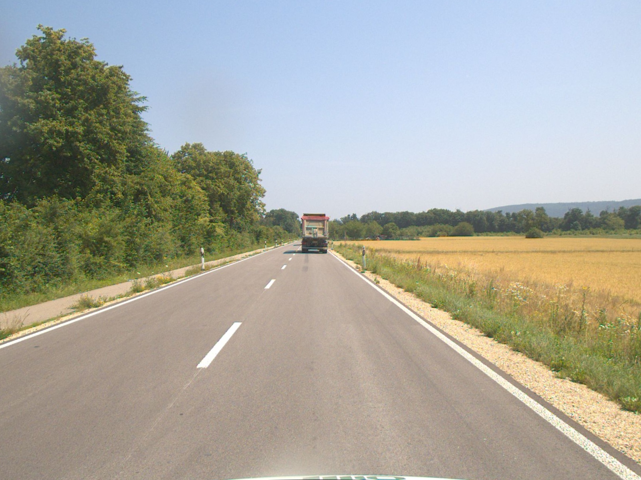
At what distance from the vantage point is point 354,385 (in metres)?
6.82

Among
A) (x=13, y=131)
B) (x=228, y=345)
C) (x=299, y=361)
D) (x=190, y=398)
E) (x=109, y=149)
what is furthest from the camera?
(x=109, y=149)

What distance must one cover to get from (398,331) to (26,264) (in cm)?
1497

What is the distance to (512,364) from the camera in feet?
27.3

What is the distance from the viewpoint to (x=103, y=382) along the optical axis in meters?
7.03

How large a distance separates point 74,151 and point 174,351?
1048 inches

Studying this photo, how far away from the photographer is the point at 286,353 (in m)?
8.72

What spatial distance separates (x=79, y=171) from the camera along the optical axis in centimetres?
3449

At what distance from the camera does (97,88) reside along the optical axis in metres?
33.7

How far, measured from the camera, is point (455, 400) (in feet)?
20.5

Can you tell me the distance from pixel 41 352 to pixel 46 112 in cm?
2856

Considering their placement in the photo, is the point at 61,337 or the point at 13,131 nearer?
the point at 61,337

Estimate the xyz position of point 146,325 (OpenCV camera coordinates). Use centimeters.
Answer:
(-318, 149, 1187)

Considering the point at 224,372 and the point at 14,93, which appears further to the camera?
the point at 14,93

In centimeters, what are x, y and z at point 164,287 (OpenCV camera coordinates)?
(-545, 158, 2255)

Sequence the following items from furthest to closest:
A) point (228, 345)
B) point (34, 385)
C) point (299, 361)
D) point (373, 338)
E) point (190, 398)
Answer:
point (373, 338)
point (228, 345)
point (299, 361)
point (34, 385)
point (190, 398)

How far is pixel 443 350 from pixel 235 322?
13.5 ft

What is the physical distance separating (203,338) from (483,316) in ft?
18.3

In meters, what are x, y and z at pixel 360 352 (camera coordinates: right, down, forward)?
(0.54, 1.46, 8.81)

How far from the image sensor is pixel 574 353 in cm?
875

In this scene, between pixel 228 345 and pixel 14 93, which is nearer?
pixel 228 345

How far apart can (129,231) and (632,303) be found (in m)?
24.1

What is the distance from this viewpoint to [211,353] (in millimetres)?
8567
